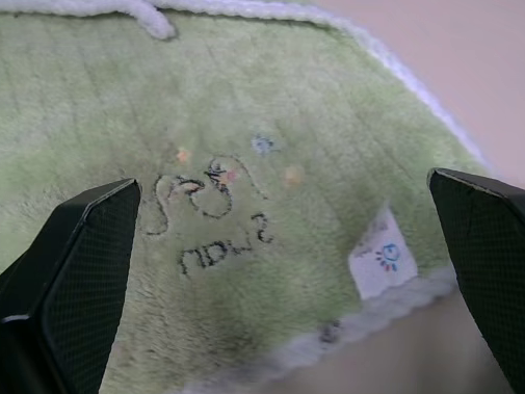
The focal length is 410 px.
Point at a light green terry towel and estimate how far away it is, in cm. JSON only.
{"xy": [267, 135], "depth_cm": 18.2}
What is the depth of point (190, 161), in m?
0.173
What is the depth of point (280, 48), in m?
0.219
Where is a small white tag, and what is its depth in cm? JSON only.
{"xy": [383, 264], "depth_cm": 14.5}
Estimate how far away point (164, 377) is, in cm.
12.4
